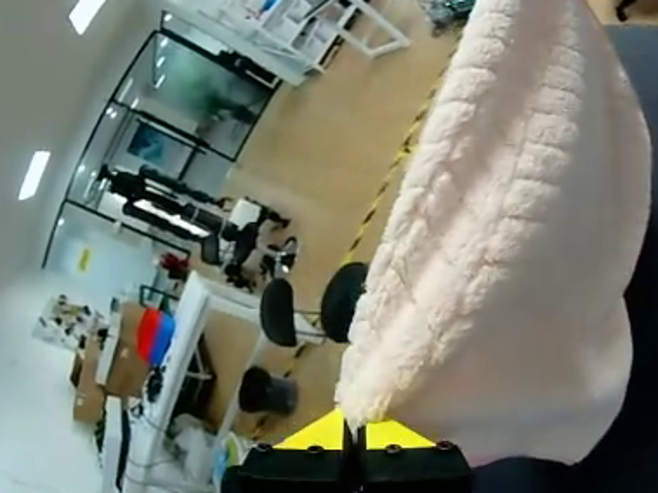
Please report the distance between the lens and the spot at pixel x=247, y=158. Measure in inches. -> 178.0 inches
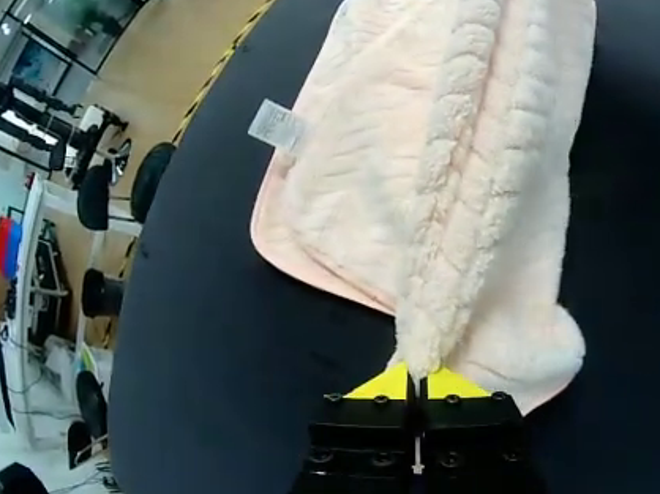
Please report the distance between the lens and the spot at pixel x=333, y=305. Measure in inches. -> 9.3 inches
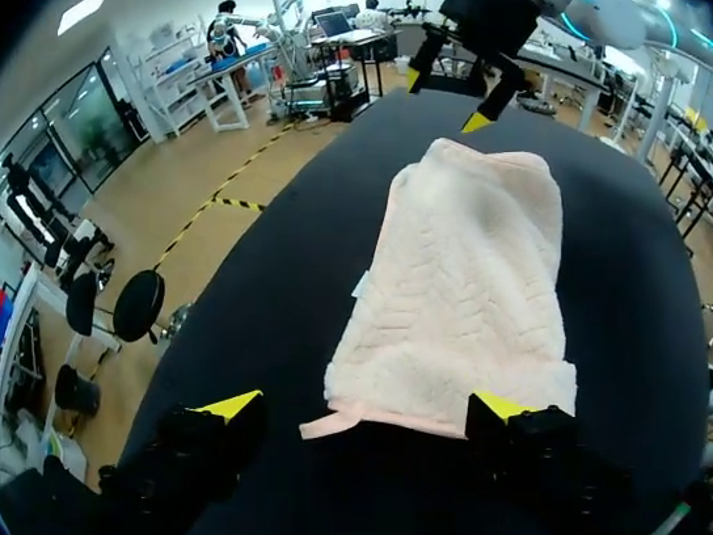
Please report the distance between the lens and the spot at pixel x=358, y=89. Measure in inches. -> 90.4 inches
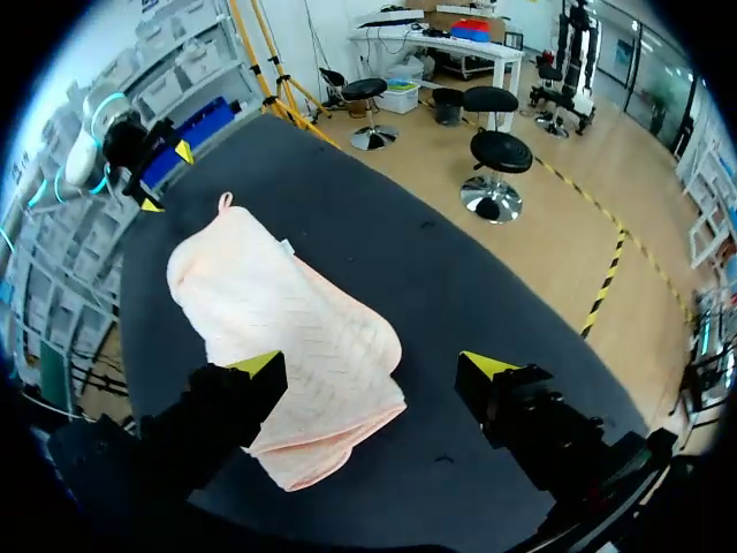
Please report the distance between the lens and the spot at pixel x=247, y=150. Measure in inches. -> 20.9 inches
